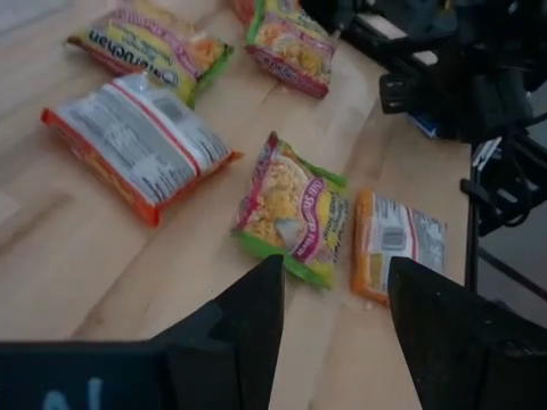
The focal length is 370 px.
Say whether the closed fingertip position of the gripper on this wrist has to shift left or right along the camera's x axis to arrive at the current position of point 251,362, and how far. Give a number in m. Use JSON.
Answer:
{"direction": "left", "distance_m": 0.024}

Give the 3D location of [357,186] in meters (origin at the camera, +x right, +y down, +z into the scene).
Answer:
(0.107, -0.024, 0.464)

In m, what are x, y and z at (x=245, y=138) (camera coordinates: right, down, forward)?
(-0.031, -0.077, 0.434)

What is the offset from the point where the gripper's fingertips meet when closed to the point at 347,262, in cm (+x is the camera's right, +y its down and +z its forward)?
(5.9, 4.2, 28.4)

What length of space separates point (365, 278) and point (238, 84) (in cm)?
29.0

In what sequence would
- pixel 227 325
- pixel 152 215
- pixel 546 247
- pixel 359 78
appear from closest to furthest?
1. pixel 227 325
2. pixel 152 215
3. pixel 359 78
4. pixel 546 247

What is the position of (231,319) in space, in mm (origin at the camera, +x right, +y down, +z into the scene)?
(-7, 20, 66)

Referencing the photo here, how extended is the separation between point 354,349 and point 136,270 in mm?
209

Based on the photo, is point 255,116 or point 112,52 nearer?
point 112,52

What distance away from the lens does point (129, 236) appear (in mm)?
324

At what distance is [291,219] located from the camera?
333 mm

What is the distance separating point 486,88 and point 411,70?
1.017 ft

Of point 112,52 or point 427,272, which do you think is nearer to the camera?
point 427,272

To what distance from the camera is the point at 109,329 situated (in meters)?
0.281

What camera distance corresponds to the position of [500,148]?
0.665m

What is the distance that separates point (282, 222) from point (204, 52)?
0.761 feet

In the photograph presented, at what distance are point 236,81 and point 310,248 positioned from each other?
0.260 meters

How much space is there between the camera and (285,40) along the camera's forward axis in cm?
48.9

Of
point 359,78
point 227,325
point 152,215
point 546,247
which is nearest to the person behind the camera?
point 227,325

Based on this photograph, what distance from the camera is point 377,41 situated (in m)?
0.648

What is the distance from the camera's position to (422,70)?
0.674 m

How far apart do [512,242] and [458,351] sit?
2.477m

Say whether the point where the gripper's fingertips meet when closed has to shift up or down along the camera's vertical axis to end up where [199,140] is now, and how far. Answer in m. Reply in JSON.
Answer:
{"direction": "up", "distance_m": 0.082}

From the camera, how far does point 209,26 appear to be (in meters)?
0.525

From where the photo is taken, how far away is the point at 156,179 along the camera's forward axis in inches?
12.76

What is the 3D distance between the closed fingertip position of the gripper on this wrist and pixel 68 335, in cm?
24.2

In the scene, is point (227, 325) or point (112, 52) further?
point (112, 52)
